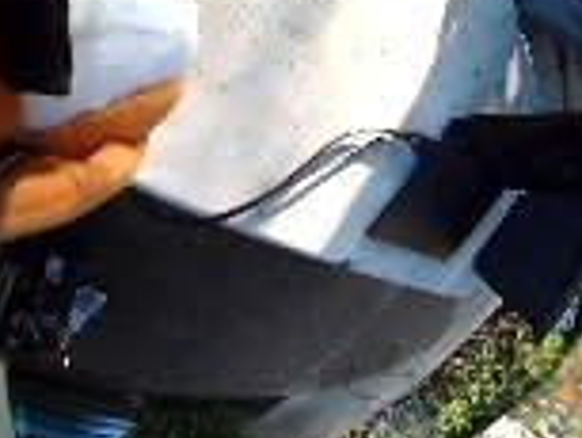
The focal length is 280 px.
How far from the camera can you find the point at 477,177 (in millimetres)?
514

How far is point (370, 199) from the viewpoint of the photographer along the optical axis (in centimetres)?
45.1

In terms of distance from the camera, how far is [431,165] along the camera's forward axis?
43.7 cm

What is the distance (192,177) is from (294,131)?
132 mm

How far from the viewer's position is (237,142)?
0.32 metres

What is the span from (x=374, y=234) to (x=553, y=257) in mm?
529

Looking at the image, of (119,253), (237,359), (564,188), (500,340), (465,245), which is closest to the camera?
(564,188)

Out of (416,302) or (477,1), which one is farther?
(416,302)

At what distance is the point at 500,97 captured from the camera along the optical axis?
1.420 feet

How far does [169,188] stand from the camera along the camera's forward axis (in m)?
0.32

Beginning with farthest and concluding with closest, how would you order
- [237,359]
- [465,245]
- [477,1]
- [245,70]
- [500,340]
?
1. [500,340]
2. [237,359]
3. [465,245]
4. [477,1]
5. [245,70]

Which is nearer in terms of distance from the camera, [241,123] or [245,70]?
[245,70]

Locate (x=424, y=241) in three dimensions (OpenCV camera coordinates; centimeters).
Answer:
(27.1, 5.6, 56.3)

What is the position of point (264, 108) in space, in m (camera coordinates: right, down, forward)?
(-0.031, -0.119, 0.300)

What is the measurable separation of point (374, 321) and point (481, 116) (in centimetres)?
171.0

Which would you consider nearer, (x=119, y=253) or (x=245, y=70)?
(x=245, y=70)

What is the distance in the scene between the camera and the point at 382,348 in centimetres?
217.4

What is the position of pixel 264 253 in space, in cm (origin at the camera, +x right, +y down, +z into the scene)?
(-10.3, 13.4, 112.9)

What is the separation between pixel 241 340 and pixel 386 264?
3.501 feet

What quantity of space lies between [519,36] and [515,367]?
417.3 cm

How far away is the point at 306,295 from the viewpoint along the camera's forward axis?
1377mm

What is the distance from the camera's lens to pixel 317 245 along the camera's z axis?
1.550 ft

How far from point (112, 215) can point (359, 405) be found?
3354 mm
